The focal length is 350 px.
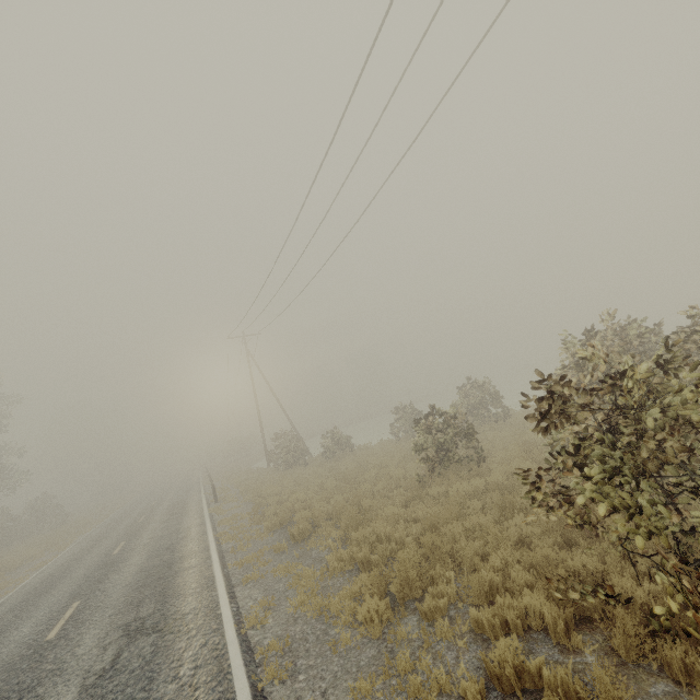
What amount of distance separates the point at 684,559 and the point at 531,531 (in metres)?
3.97

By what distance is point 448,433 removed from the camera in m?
11.7

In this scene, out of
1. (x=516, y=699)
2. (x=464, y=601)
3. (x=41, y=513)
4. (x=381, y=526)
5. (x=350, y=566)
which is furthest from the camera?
(x=41, y=513)

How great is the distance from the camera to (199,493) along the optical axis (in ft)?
87.2

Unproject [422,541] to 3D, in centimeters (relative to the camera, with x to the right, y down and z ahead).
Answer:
(137, 362, 660)

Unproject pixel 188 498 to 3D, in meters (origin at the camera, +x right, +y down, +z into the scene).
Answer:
(-11.80, 10.84, 25.59)

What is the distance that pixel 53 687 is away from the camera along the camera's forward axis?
5.94m

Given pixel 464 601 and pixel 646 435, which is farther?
pixel 464 601

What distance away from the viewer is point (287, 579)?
8.05 metres

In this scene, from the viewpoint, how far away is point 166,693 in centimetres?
501

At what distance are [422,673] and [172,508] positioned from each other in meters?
23.2

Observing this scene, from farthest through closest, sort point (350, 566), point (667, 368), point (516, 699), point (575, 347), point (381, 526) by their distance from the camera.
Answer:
point (575, 347) → point (381, 526) → point (350, 566) → point (667, 368) → point (516, 699)

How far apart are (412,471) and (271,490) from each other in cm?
724

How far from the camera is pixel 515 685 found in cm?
357

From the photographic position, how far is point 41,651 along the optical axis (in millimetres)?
7434

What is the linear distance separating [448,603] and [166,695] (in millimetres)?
4302

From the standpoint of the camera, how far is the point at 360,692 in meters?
4.31

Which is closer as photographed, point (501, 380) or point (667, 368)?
point (667, 368)

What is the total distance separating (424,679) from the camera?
4219 millimetres

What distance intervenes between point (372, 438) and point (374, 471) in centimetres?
2012

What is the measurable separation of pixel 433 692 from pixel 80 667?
652cm

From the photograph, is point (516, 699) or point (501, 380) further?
point (501, 380)

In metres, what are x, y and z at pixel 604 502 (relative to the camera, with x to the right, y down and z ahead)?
(2.86, 1.72, 3.94)
